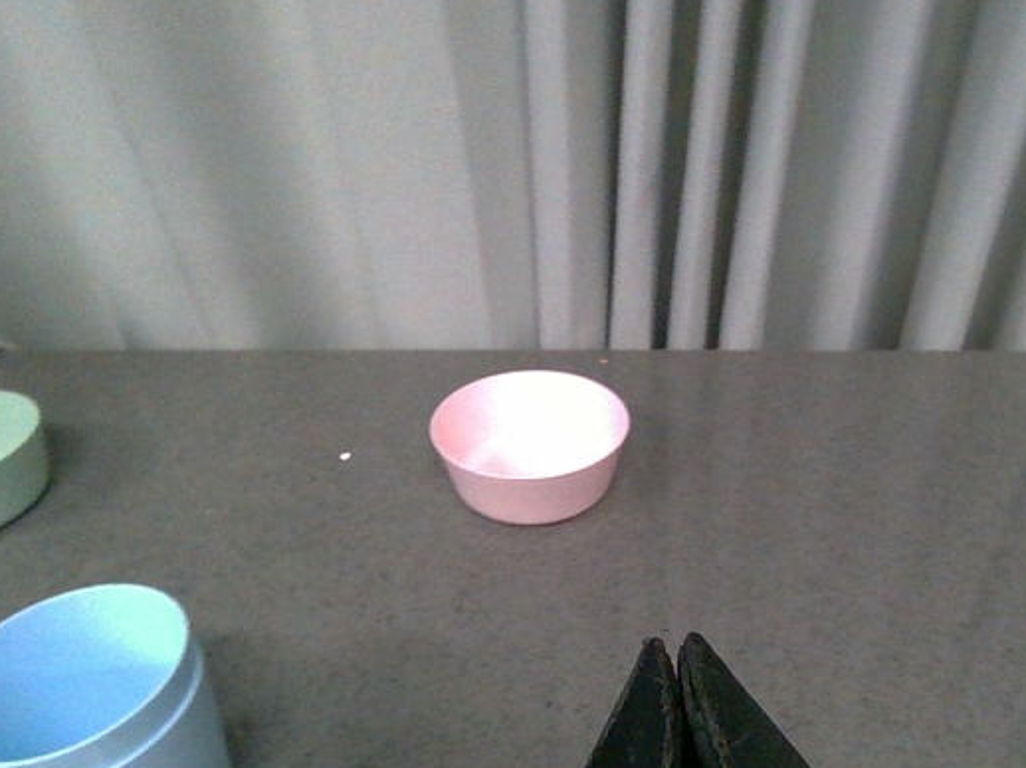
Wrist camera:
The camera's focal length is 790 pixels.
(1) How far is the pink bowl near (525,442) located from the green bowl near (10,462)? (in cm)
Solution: Roughly 30.5 centimetres.
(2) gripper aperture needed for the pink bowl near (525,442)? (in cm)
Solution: Roughly 11.1 centimetres.
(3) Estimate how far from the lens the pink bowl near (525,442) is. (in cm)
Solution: Roughly 52.9 centimetres.
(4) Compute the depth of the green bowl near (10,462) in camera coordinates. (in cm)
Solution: Roughly 46.0 centimetres.
